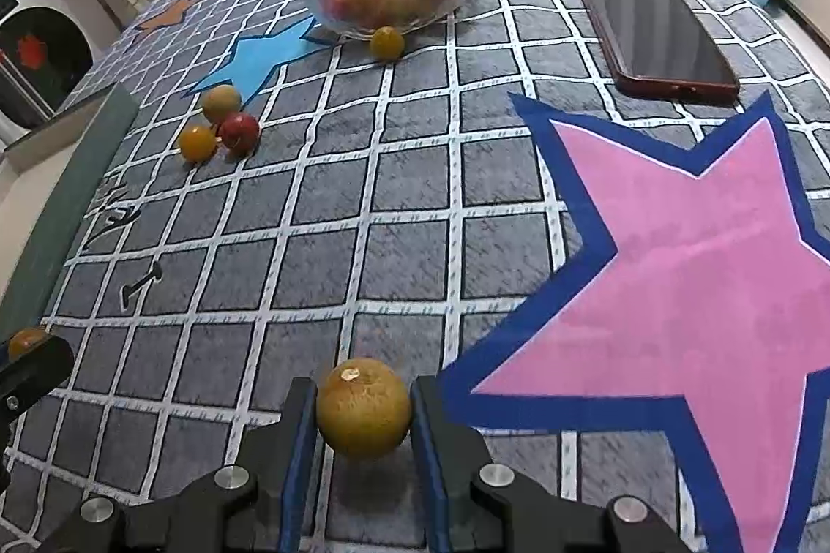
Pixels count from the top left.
Q: Filling the blank in 'the brownish-yellow round fruit seen at 361,404 is to the ___ of the dark phone', which word makes it true, left or right?
A: Left.
Q: If the brownish-yellow round fruit seen at 361,404 and the dark phone were packed into a tray keeping their left-to-right order from the photo, which end would the brownish-yellow round fruit seen at 361,404 go in, left or right?
A: Left.
Q: Suppose you list the objects from nearest to farthest relative to the camera. Is the dark phone listed earlier than the brownish-yellow round fruit seen at 361,404?
A: No.
Q: If you crop this photo from the top edge downward, is the brownish-yellow round fruit seen at 361,404 the last of the two to be cut away, compared with the dark phone?
A: Yes.
Q: In a nearest-first ordering of the dark phone and the brownish-yellow round fruit seen at 361,404 by distance from the camera, would placing the brownish-yellow round fruit seen at 361,404 first be wrong or correct?
A: Correct.
